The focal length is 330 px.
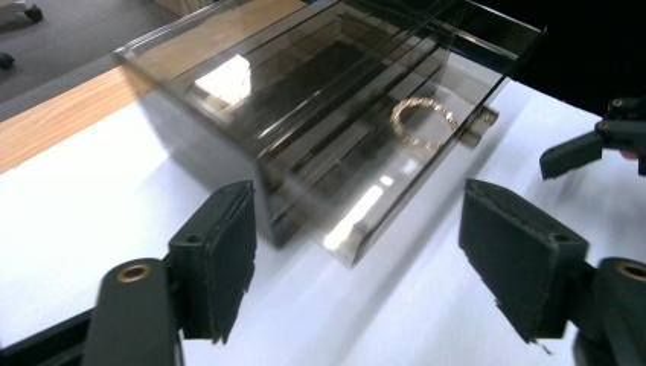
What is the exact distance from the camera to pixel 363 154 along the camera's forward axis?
0.908ft

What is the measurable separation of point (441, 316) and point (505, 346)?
0.04m

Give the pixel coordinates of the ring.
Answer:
(422, 121)

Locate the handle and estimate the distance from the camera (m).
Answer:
(479,125), 0.200 m

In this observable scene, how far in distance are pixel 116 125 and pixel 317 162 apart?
8.37 inches

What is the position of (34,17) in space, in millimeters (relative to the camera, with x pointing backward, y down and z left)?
(-1568, -789, 1376)

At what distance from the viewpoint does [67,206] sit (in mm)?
255

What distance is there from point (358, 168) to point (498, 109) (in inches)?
6.65

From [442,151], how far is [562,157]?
4.91 inches

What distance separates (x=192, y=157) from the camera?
0.23 metres

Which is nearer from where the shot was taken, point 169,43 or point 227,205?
point 227,205

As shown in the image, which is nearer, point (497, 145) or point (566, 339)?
point (566, 339)

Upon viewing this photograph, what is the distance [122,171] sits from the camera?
0.907 feet

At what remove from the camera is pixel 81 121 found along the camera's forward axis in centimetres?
33.6

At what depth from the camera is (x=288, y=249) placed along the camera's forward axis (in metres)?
0.24

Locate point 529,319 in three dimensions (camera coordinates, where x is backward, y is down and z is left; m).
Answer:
(-0.073, 0.030, -0.046)

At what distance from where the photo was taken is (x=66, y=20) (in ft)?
5.19

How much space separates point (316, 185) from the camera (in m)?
0.23
